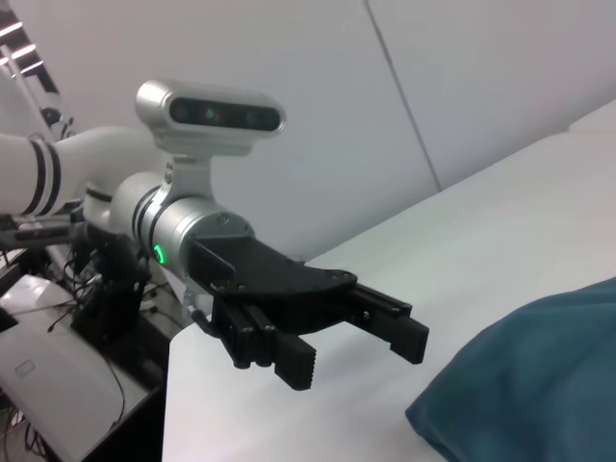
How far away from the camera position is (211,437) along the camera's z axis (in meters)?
0.472

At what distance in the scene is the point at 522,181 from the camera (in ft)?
2.247

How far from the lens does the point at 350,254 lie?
735mm

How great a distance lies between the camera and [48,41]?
0.712 m

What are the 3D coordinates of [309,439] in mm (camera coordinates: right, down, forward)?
(-3, 142, 404)

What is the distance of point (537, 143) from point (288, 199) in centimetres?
34.8

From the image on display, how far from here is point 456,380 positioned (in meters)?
0.372

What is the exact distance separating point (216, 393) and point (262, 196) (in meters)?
0.336

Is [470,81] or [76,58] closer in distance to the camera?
[76,58]

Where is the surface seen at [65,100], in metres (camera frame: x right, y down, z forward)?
(-0.307, -0.166, 0.731)

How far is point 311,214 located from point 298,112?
0.472 ft

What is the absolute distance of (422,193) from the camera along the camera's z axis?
85.7cm

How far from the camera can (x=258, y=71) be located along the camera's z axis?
76.9cm

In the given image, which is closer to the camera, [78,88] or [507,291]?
[507,291]

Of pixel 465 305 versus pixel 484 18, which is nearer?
pixel 465 305

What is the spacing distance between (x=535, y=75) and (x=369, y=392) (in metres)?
0.609

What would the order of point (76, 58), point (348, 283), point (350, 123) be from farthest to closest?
1. point (350, 123)
2. point (76, 58)
3. point (348, 283)

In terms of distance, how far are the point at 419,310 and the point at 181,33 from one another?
1.546 feet

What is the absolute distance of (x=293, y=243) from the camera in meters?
0.835

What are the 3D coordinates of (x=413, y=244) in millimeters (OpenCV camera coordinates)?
(113, 13, 659)

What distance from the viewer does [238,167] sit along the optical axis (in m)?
0.794

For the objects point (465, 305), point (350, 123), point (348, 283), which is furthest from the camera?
point (350, 123)

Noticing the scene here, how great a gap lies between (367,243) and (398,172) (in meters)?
0.152
